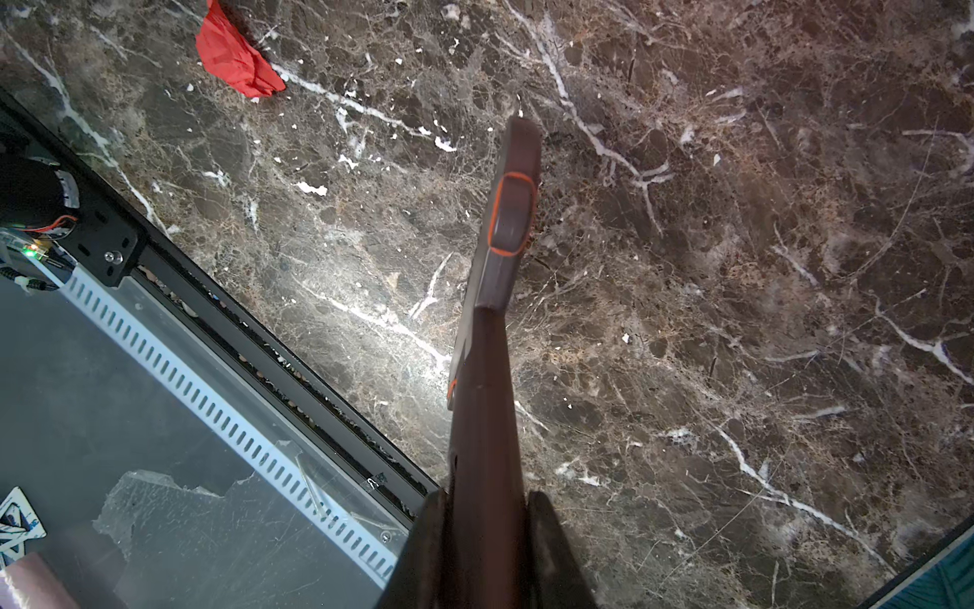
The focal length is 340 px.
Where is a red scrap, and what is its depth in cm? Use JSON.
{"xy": [235, 62], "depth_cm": 31.2}
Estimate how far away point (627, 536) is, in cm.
33.5
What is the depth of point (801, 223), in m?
0.284
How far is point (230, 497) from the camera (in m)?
0.382
